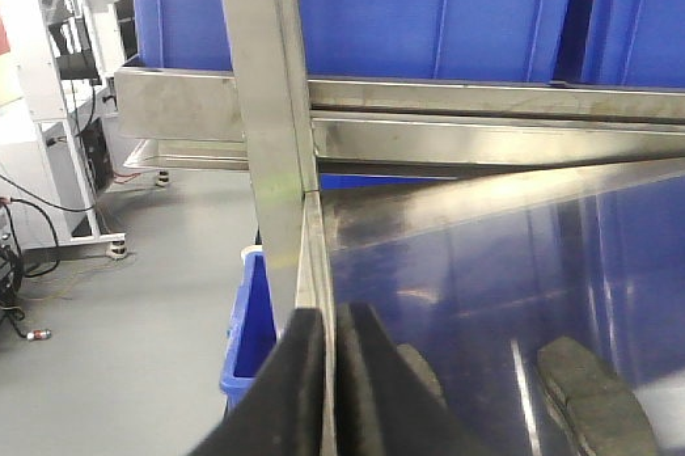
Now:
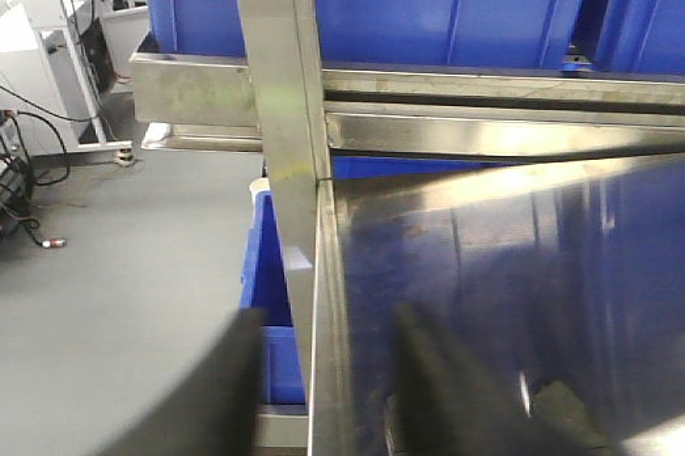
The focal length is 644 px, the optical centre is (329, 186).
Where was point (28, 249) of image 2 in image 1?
[10, 342]
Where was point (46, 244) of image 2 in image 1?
[30, 336]
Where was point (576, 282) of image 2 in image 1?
[578, 259]
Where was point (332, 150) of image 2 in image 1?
[318, 160]
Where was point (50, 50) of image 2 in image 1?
[49, 142]
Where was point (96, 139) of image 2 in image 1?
[89, 232]
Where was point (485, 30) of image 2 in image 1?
[469, 48]
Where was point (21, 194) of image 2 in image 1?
[8, 285]
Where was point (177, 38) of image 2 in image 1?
[164, 55]
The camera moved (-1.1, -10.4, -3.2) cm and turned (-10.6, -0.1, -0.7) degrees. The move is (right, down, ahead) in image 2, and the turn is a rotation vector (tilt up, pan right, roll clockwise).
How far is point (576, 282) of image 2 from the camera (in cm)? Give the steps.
Same point in image 1: (578, 259)
Lens distortion: small
With the camera's turn undone = (578, 259) rotated by (10.6, 0.1, 0.7) degrees = (578, 143)
Parallax in y = 143 - 282 = -139 px
Pixels from centre = 143 - 186 = -43 px
Depth = (focal length * move down - pixels from centre * move ahead) / parallax = (644 * (-10.4) - (-43) * (-3.2)) / (-139) = (-6697.6 - 137.6) / (-139) = -6835.2 / (-139) = 49.2 cm
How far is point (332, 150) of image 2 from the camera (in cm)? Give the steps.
Same point in image 1: (318, 160)
Lens distortion: small
With the camera's turn undone = (318, 160) rotated by (10.6, 0.1, 0.7) degrees = (320, 38)
Parallax in y = 38 - 150 = -112 px
Pixels from centre = 38 - 186 = -148 px
Depth = (focal length * move down - pixels from centre * move ahead) / parallax = (644 * (-10.4) - (-148) * (-3.2)) / (-112) = (-6697.6 - 473.6) / (-112) = -7171.2 / (-112) = 64.0 cm
